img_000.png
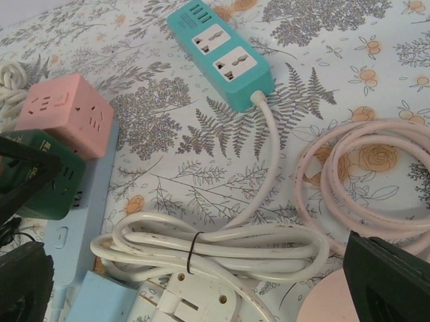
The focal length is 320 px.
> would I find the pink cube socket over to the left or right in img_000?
left
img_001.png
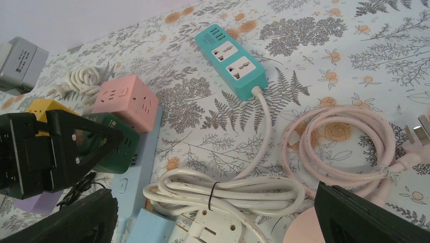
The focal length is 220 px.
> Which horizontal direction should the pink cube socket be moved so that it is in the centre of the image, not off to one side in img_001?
right
